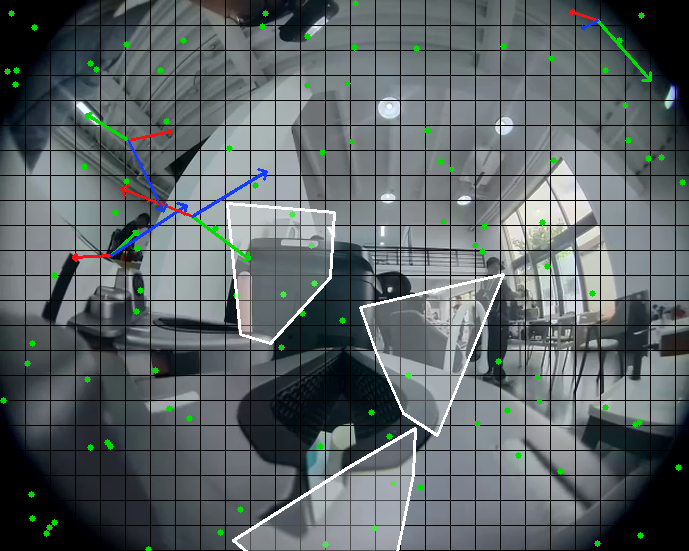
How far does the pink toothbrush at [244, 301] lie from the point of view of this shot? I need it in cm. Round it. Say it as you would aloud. twelve centimetres
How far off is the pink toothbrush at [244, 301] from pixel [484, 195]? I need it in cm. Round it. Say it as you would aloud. seven hundred twenty centimetres
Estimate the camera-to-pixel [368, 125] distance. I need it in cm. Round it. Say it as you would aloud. three hundred ninety-two centimetres
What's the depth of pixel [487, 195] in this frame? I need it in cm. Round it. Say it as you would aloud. four hundred forty-one centimetres
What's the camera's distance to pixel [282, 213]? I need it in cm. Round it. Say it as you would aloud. two hundred thirty-nine centimetres
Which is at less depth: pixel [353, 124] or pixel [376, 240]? pixel [353, 124]
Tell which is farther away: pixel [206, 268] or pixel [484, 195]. pixel [484, 195]
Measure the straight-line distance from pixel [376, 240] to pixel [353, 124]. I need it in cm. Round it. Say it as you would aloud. four hundred sixty-two centimetres
